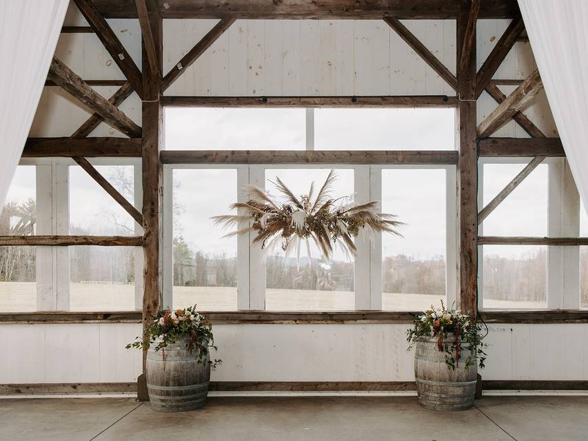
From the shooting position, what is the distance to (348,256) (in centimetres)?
587

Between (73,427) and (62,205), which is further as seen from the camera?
(62,205)

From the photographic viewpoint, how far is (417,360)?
17.0 ft

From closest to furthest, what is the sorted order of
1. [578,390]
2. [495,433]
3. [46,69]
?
[46,69] → [495,433] → [578,390]

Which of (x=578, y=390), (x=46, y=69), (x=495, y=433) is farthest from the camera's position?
(x=578, y=390)

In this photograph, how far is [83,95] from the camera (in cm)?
447

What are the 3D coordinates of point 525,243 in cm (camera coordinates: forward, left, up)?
(584, -276, -28)

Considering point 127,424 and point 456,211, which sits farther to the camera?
point 456,211

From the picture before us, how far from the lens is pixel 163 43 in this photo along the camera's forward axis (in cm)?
592

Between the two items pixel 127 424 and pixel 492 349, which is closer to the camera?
pixel 127 424

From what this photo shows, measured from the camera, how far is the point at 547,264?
5.89 meters

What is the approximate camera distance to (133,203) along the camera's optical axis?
5930mm

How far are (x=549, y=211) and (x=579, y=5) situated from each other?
340 centimetres

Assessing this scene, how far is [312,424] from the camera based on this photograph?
471 centimetres

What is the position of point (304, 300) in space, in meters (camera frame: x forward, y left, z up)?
(5.89, -0.12, -0.95)

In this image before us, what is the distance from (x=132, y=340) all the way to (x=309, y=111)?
3.44 meters

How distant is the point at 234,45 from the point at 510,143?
3.49m

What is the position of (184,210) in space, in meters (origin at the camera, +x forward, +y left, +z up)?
(5.97, 1.33, 0.12)

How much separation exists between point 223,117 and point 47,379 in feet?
12.2

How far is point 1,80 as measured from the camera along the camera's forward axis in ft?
9.35

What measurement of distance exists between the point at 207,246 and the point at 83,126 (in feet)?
6.68

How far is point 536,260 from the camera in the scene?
19.4 ft

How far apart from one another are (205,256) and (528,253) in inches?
153
